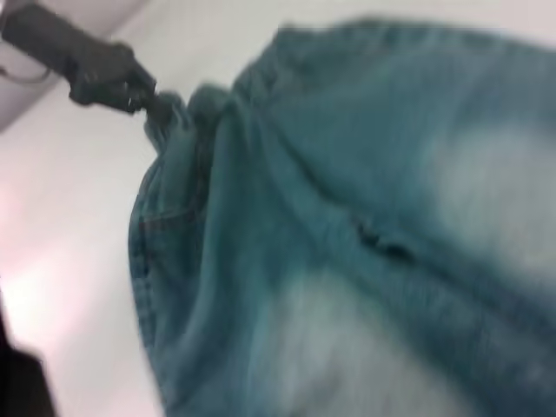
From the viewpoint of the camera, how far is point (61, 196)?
579 millimetres

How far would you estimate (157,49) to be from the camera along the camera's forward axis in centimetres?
66.7

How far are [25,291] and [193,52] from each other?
1.049 feet

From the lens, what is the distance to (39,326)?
0.464m

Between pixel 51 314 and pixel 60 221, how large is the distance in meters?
0.121

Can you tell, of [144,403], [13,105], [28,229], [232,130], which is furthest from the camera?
[13,105]

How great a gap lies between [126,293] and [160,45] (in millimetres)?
365

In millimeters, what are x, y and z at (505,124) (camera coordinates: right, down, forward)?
(147, -57, 352)

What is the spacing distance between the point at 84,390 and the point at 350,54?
0.350 metres

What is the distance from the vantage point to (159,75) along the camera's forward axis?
62.8cm

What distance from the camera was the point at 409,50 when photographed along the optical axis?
437 millimetres

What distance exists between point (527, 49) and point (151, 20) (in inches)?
20.27

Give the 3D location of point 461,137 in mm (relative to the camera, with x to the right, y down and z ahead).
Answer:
(121, -49, 360)

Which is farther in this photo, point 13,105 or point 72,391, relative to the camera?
point 13,105

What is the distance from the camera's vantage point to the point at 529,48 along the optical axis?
38.0 cm

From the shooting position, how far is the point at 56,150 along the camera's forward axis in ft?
2.113

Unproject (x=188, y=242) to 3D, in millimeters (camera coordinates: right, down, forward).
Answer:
(-75, 26, 414)

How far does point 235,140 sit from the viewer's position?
0.451 metres

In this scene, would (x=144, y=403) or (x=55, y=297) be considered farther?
(x=55, y=297)

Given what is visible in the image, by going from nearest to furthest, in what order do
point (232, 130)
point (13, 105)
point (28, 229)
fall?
point (232, 130) → point (28, 229) → point (13, 105)

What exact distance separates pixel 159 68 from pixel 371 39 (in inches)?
11.24

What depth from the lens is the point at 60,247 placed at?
52.5 centimetres

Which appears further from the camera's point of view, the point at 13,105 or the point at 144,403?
the point at 13,105
